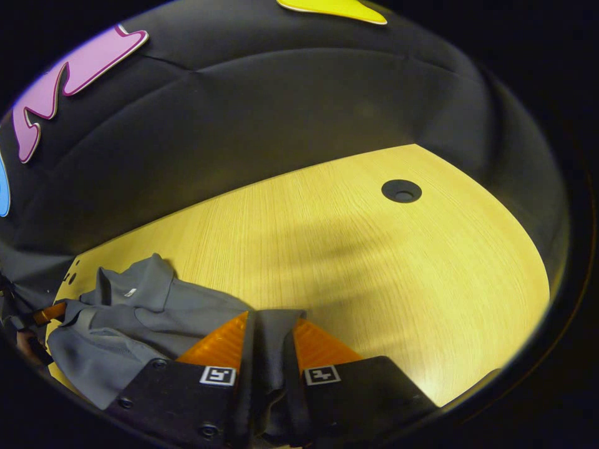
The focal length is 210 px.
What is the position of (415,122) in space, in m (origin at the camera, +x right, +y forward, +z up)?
(0.223, 0.275, 0.208)

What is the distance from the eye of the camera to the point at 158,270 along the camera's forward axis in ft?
0.640

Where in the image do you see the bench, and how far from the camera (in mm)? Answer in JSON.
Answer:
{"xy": [394, 280], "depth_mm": 143}

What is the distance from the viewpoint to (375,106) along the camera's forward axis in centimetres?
24.2

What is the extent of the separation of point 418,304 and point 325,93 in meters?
0.285

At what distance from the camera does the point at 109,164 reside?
0.622 feet

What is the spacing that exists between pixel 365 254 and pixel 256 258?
0.354 ft

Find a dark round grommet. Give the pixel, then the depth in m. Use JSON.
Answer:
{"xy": [401, 189], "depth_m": 0.220}

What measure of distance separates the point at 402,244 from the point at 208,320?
19.6 centimetres

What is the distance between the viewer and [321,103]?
22.8cm

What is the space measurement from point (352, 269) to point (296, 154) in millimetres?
215

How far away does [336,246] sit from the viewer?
0.613ft

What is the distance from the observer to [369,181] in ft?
0.823

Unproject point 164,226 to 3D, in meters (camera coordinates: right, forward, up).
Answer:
(-0.241, 0.301, -0.003)

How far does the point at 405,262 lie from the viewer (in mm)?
153

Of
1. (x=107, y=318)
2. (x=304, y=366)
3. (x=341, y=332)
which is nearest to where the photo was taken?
(x=304, y=366)

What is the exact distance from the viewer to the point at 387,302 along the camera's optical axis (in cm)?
13.2

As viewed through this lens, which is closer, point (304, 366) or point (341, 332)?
point (304, 366)

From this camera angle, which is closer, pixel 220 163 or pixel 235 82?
pixel 235 82
